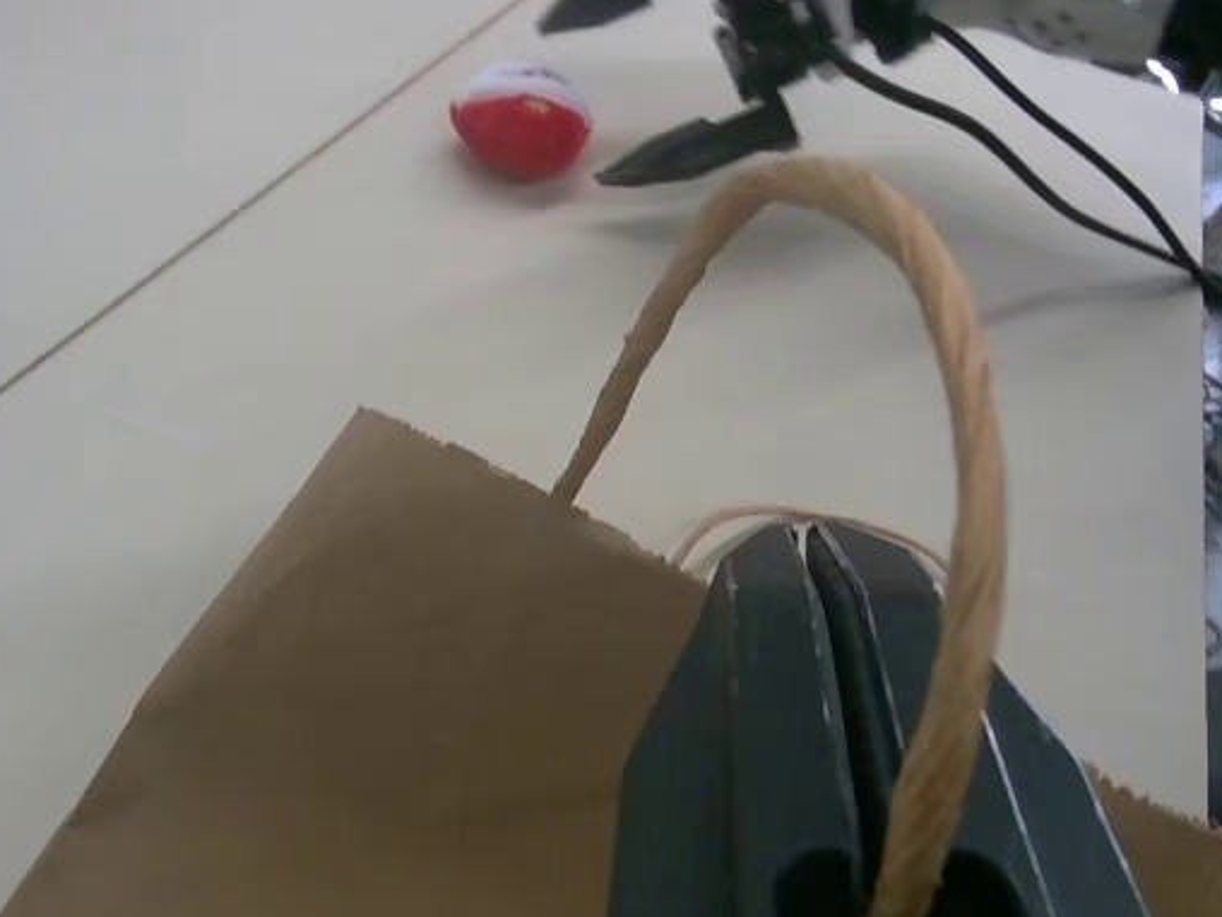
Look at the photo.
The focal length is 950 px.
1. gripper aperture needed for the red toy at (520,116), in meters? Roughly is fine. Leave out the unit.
0.06
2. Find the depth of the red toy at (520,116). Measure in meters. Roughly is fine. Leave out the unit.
0.40
